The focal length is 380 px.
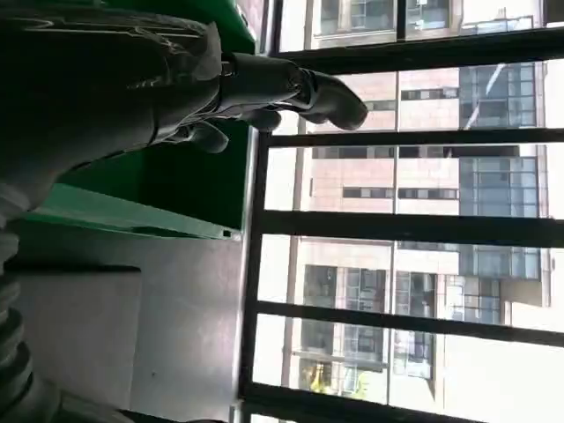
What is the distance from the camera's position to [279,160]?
2.418m

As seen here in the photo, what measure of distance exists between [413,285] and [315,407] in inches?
32.37

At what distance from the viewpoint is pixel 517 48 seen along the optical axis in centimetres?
201.7

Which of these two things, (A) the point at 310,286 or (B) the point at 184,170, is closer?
(B) the point at 184,170

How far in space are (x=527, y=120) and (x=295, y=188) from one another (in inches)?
51.49

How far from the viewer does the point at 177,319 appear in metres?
0.518

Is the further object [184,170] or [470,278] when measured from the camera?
[470,278]

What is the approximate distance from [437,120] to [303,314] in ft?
4.381

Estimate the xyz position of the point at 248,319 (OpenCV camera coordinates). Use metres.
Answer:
(-0.198, 0.641, 2.234)

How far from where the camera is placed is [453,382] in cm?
186.1

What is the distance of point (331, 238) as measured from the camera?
7.342 ft

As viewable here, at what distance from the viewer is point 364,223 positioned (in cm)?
218.4

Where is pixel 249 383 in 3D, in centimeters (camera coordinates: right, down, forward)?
(-18.6, 98.5, 214.2)

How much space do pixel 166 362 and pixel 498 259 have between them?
6.327 feet

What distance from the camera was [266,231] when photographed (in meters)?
2.348

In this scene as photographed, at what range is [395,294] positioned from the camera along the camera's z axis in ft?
6.736

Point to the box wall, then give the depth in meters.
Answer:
(158, 189), 0.450 meters

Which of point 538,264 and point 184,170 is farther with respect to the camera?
point 538,264
